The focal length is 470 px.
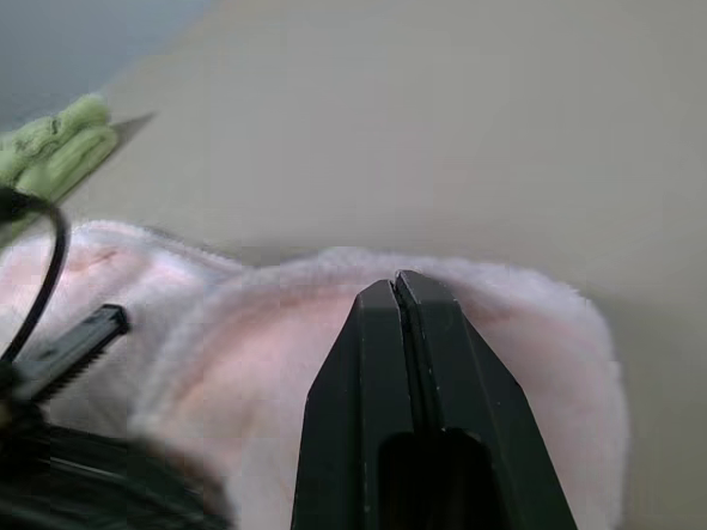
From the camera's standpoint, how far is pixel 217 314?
0.369ft

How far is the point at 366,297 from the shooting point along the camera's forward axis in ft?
0.275

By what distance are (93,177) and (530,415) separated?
0.449 meters

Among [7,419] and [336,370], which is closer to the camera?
[336,370]

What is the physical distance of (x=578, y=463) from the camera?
7.7 centimetres

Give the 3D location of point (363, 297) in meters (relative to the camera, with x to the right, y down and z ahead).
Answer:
(0.002, 0.006, 0.084)

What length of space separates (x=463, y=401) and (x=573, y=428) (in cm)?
3.1

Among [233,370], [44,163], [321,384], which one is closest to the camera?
[321,384]

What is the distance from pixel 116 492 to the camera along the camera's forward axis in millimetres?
108

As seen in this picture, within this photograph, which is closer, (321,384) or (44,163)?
(321,384)

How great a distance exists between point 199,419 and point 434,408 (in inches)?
2.66

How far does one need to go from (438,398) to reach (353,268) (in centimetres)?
5.2

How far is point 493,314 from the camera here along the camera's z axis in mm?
94

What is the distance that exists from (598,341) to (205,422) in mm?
85

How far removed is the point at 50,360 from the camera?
0.132 m

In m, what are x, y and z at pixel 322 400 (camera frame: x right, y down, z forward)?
(-0.004, 0.019, 0.065)

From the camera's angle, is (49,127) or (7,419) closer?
(7,419)

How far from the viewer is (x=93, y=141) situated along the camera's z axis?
16.89 inches

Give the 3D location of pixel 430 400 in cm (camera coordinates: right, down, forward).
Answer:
(1.0, 1.8, 6.2)

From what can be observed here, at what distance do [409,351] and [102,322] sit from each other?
0.106 m

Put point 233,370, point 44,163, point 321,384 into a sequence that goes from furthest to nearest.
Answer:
point 44,163
point 233,370
point 321,384

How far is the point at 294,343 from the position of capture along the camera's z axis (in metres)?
0.102

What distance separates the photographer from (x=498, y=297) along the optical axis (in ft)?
0.313
